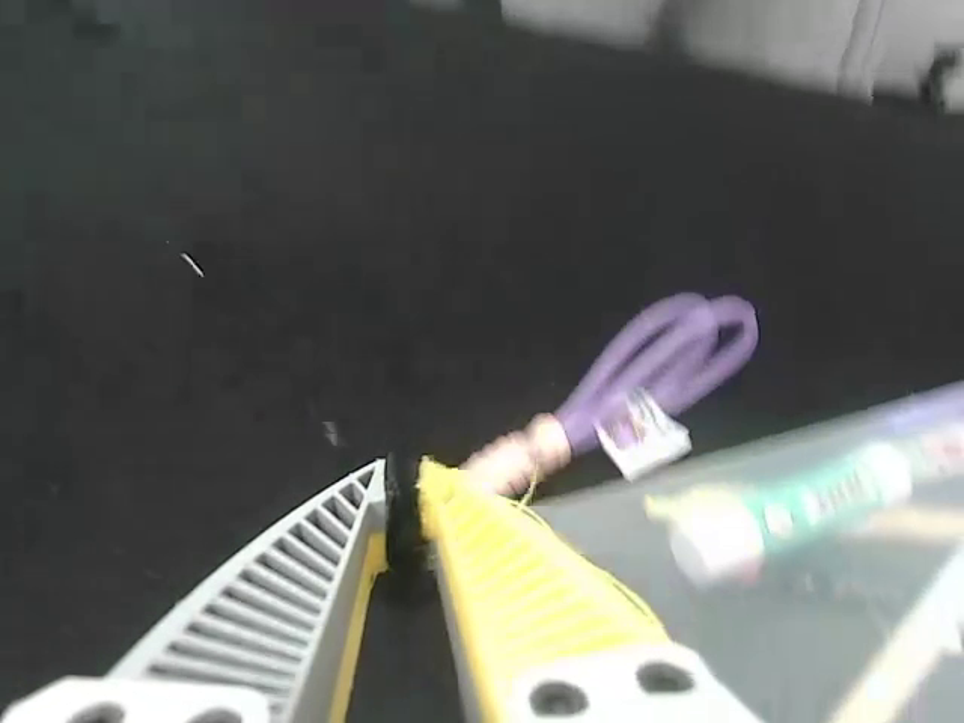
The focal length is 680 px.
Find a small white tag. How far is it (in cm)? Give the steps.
Position in the image: (643, 430)
Edges: (622, 408), (664, 465)
Span in the image = √((664 − 622)² + (465 − 408)²) = 71 px
True span ≈ 2.6 cm
Depth = focal length × true span / span in the image = 680 × 2.6 / 71 = 24.9 cm
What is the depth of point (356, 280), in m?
0.288
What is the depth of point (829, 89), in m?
0.384
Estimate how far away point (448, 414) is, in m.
0.255
